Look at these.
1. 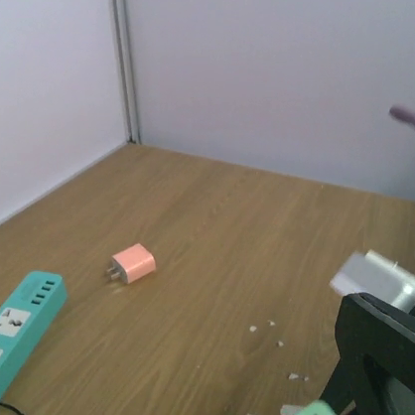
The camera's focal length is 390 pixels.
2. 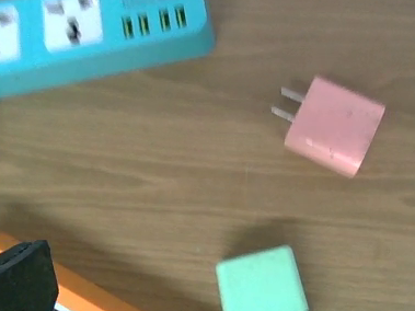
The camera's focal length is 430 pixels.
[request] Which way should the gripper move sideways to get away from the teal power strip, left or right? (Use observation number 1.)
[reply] right
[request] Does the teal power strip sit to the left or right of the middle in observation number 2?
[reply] left
